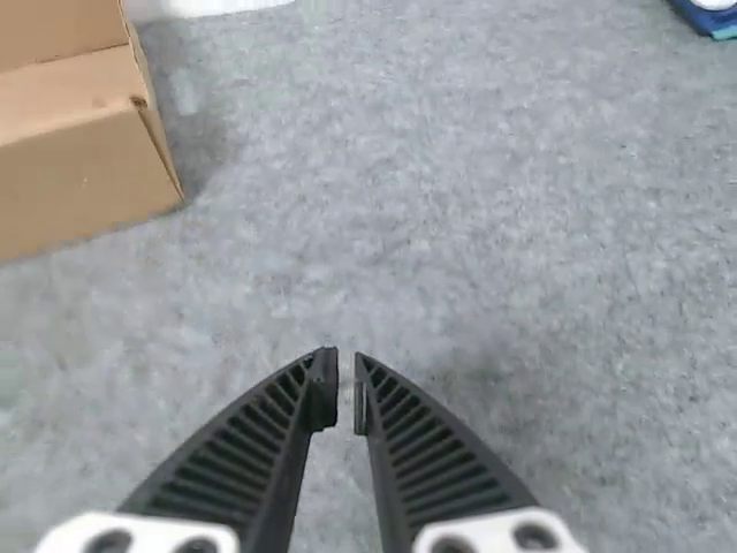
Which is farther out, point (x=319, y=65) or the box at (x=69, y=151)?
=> Point (x=319, y=65).
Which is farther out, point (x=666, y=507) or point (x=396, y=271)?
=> Point (x=396, y=271).
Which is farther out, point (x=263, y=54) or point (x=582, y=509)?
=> Point (x=263, y=54).
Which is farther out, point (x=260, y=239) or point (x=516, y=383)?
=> Point (x=260, y=239).
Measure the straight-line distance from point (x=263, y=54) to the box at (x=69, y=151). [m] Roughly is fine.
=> 0.17 metres.
